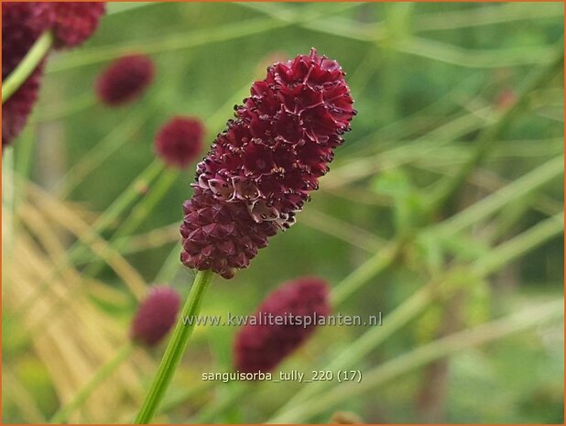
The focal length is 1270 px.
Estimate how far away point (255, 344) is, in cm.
25.2
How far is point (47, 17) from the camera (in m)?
0.22
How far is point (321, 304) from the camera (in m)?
0.26
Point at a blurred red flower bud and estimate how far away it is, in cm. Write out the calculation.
Pixel: (125, 80)
Endpoints: (99, 98), (151, 60)
Size in the image = √((151 - 99)² + (98 - 60)²) = 64 px
Physical size ≈ 1.6 cm
Depth = focal length × physical size / size in the image = 1270 × 1.6 / 64 = 31.8 cm
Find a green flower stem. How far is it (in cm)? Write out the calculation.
Pixel: (92, 384)
Endpoints: (49, 422), (133, 344)
Size in the image = √((133 - 49)² + (422 - 344)²) = 115 px
Physical size ≈ 2.2 cm
Depth = focal length × physical size / size in the image = 1270 × 2.2 / 115 = 24.3 cm
